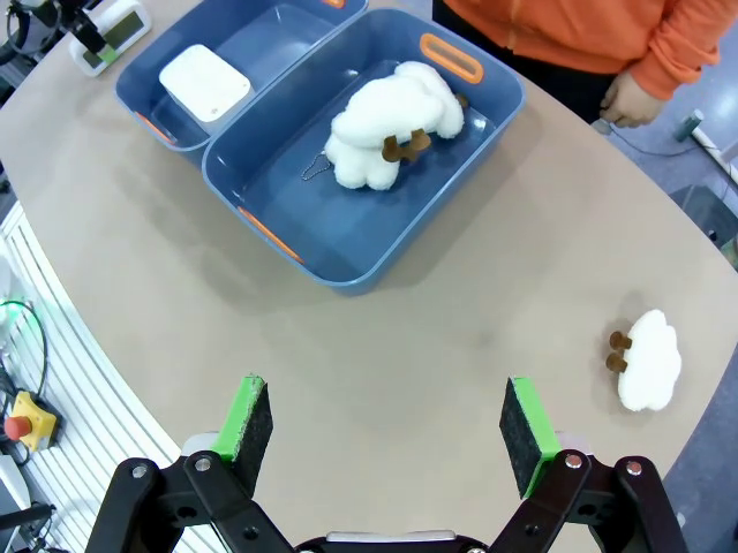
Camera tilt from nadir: 14 degrees
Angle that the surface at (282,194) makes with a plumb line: 90 degrees
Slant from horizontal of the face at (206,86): 0 degrees
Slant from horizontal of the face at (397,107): 4 degrees
